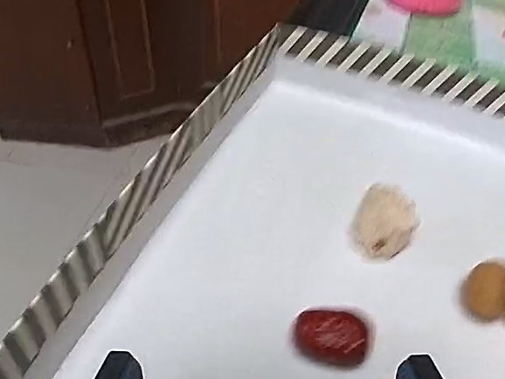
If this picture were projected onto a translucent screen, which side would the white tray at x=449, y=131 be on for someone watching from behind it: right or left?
left
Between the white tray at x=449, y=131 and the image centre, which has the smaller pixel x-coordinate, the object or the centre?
the centre
